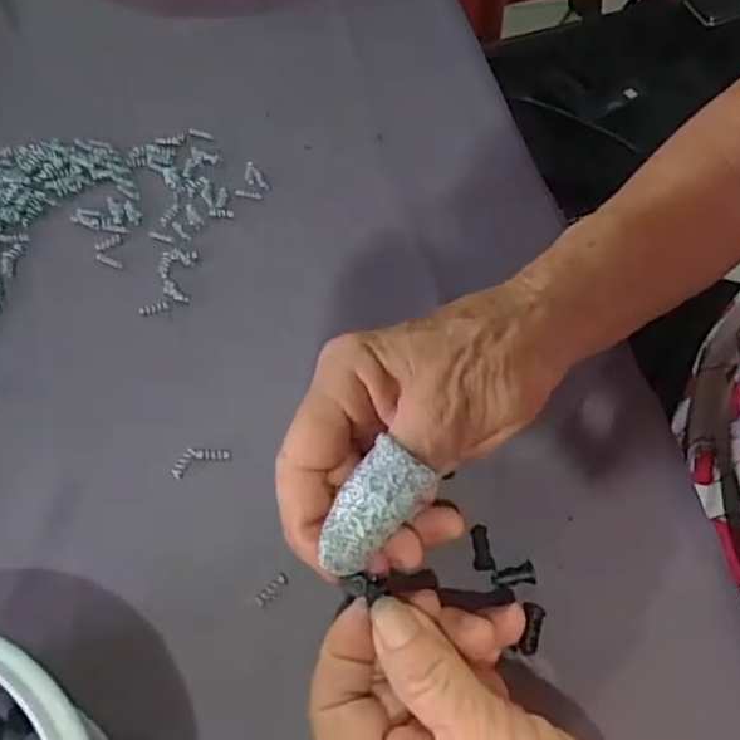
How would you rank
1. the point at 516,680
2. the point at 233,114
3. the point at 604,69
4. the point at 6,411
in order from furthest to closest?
the point at 604,69 → the point at 233,114 → the point at 6,411 → the point at 516,680

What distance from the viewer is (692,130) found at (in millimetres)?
321

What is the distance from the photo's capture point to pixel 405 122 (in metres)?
0.426

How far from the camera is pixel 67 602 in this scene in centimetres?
30.7

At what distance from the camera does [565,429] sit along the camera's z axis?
1.064 feet

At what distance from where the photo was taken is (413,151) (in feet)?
1.367

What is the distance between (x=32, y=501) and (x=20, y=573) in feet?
0.096

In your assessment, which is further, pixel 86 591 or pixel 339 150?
pixel 339 150

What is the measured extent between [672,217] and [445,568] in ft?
0.553

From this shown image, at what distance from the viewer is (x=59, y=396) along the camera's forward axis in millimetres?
350

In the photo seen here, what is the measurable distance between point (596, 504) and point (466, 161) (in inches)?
8.25

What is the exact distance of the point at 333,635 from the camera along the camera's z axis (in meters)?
0.255

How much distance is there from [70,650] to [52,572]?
3.2 cm

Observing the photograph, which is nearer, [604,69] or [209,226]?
[209,226]

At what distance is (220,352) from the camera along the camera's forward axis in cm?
35.7

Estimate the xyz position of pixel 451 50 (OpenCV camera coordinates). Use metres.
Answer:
(0.053, -0.206, 0.451)

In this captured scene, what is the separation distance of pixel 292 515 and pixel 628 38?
0.585 meters

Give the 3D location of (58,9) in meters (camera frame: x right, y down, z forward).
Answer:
(-0.212, -0.247, 0.499)

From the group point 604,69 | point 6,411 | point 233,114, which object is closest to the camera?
point 6,411

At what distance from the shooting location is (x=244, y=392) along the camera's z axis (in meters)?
0.340

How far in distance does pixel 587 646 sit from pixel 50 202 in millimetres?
344

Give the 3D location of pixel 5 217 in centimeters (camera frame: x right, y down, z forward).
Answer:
(-19.2, -8.2, 39.9)
